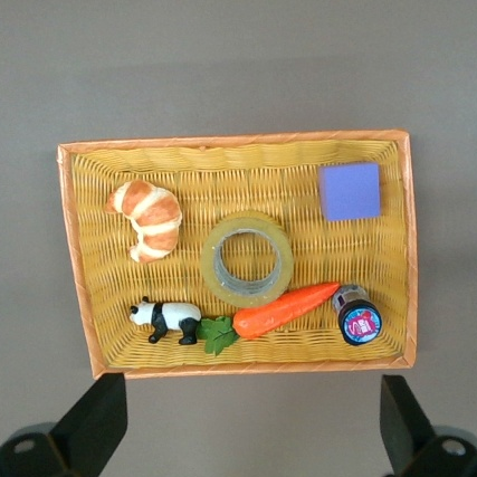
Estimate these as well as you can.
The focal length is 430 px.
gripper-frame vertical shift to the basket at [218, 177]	0.104 m up
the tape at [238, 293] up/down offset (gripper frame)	0.037 m down
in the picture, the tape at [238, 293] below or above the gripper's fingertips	above
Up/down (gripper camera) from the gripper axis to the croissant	up
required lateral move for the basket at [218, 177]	left
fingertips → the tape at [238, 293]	0.364 m
